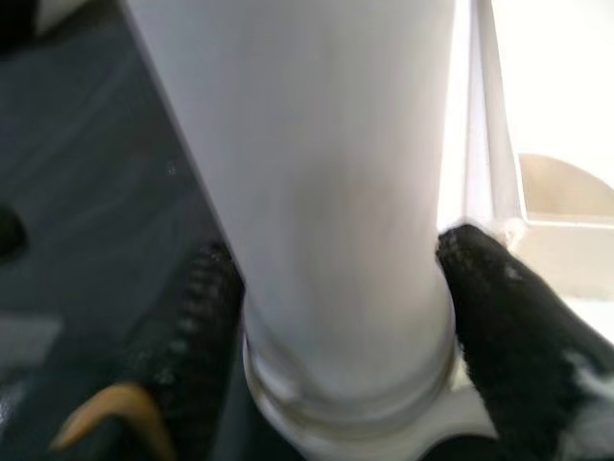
depth offset the spot at pixel (106, 316) relative to the tube @ (317, 182) ... 151 mm.
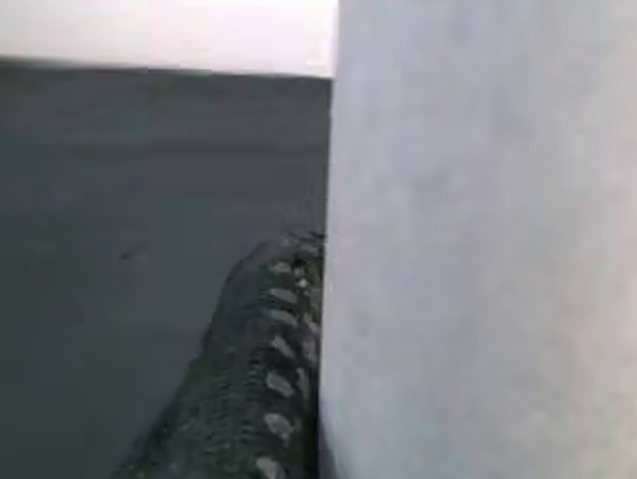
depth offset the spot at pixel (244, 291) relative to the leg @ (558, 206) ... 24 mm.
